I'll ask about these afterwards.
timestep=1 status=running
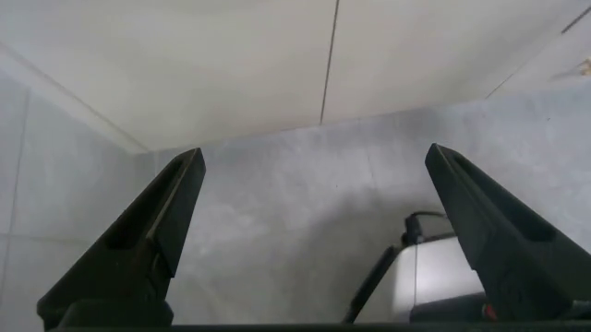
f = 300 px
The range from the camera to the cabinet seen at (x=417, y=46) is 45.0 centimeters.
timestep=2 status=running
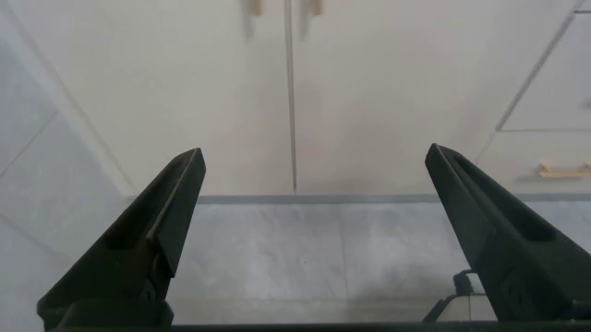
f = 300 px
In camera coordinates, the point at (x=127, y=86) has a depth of 49.9 centimeters.
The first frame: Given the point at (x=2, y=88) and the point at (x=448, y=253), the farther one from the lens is the point at (x=448, y=253).
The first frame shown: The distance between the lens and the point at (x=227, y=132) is 62.8 centimeters.
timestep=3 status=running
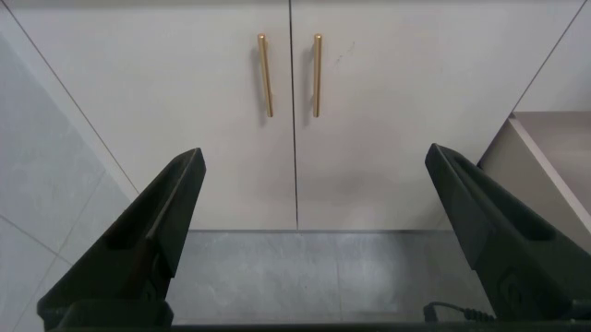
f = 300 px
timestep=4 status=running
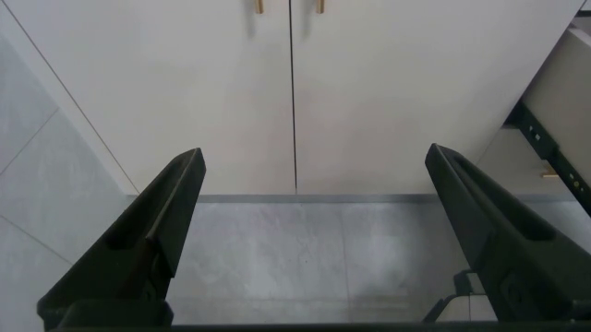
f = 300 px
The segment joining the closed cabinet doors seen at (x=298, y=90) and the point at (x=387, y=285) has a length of 48.4 centimeters.
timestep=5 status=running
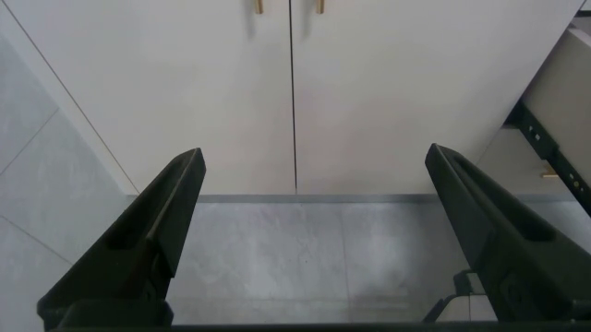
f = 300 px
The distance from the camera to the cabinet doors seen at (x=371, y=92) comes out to 50.0 centimeters.
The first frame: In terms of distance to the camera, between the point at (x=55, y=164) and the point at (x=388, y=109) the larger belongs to the point at (x=388, y=109).
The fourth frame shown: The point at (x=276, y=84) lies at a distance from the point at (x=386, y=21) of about 18.8 centimeters.
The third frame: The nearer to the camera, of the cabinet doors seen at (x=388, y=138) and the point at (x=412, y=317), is the cabinet doors seen at (x=388, y=138).
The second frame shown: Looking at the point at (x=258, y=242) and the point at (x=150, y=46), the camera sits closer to the point at (x=150, y=46).
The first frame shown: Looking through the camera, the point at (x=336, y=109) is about 60.7 centimeters away.
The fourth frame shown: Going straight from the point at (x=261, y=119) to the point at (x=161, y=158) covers 24.7 centimeters.
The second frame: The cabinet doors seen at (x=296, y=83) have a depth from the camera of 49.0 centimeters.
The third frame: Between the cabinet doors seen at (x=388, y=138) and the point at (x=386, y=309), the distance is 50.6 centimeters.
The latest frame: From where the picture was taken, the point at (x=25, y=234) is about 48.9 centimeters away.
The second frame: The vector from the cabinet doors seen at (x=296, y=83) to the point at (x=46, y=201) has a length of 48.4 centimeters.
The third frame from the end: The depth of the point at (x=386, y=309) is 80.9 centimeters.
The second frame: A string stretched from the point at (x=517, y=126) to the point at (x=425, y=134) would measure 17.1 centimeters.
